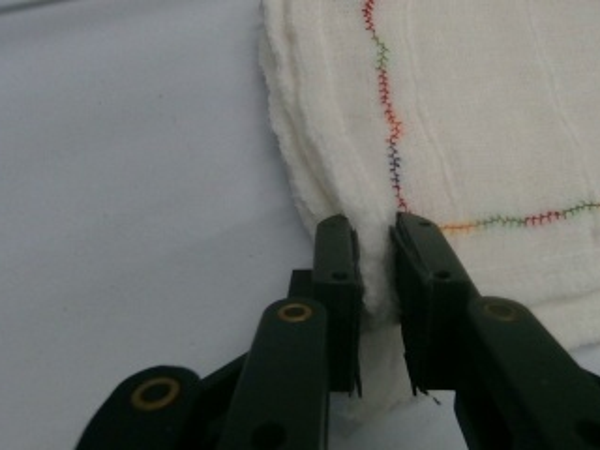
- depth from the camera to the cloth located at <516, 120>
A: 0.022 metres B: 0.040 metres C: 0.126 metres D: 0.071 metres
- C
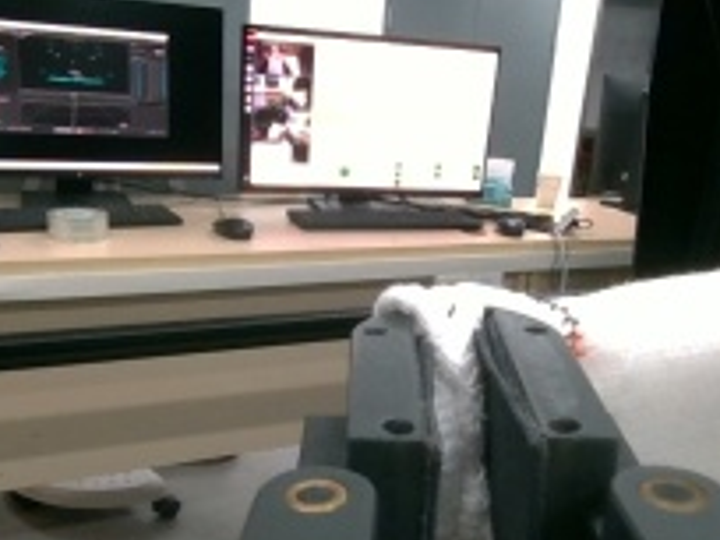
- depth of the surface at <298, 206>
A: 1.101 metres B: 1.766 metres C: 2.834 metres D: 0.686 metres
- B
